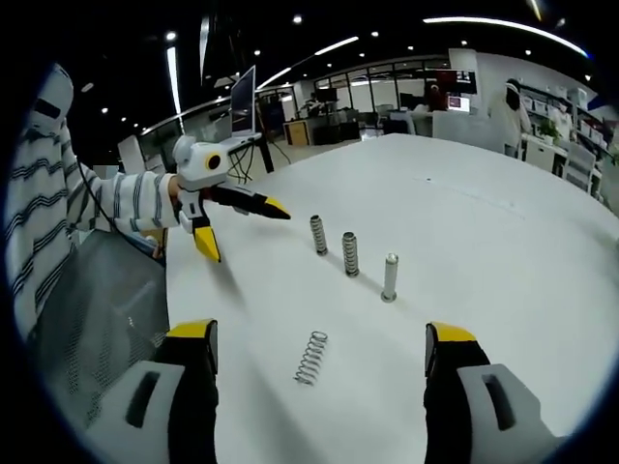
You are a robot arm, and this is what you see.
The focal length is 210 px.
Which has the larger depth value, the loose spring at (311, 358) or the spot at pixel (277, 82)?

the spot at pixel (277, 82)

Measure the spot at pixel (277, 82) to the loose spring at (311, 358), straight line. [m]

6.92 m

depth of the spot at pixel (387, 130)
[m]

3.95 m

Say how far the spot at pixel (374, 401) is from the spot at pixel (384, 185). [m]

0.42 m

